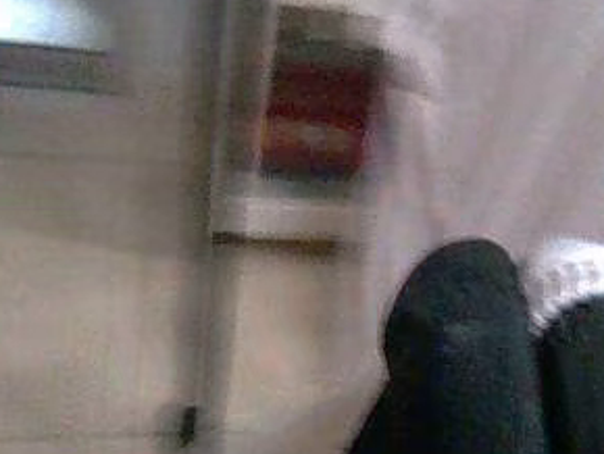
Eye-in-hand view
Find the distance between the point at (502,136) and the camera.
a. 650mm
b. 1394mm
a
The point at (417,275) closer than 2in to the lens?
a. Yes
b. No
b
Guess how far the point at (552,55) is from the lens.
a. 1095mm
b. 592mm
b
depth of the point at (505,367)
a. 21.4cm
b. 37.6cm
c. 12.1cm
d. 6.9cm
d
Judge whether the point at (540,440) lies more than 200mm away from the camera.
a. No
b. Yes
a
